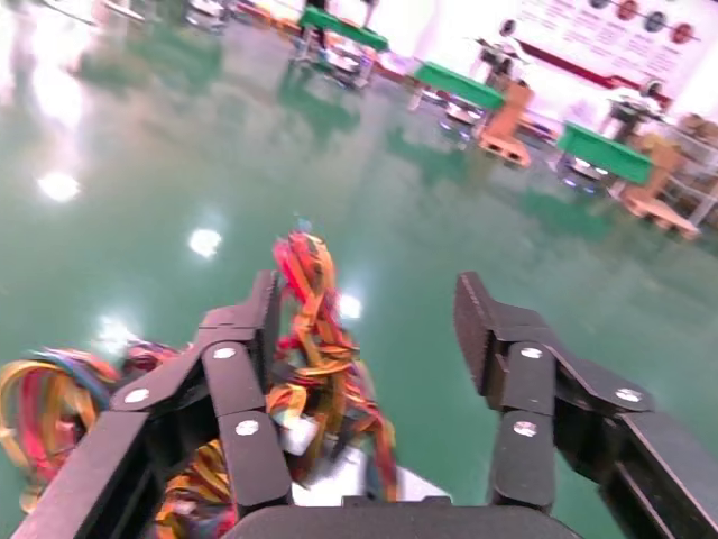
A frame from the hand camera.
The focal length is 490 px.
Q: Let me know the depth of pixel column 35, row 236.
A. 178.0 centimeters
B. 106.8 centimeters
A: A.
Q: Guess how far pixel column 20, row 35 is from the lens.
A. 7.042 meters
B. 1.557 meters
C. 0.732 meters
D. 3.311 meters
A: D.
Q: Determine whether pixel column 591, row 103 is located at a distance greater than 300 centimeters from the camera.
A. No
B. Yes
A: B.
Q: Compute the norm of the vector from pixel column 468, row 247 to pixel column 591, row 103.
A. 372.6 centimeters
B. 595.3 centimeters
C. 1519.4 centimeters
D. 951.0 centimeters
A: A.
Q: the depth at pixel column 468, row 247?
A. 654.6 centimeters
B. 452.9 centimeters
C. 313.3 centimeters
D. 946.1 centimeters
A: C.
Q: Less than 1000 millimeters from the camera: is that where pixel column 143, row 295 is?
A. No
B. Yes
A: A.
